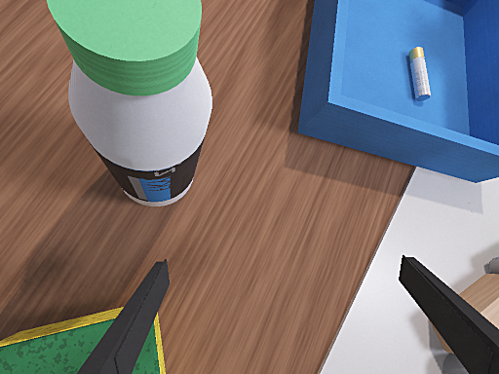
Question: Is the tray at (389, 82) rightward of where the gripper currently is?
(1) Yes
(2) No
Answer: (1) Yes

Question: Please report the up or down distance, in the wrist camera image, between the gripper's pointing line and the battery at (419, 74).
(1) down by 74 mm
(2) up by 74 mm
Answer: (2) up by 74 mm

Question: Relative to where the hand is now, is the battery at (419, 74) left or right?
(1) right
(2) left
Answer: (1) right

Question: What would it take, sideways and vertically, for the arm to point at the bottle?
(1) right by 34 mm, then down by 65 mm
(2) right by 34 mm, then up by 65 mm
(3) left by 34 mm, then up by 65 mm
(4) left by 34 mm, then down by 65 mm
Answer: (3) left by 34 mm, then up by 65 mm

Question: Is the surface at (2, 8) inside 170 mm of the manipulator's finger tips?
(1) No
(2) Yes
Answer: (1) No

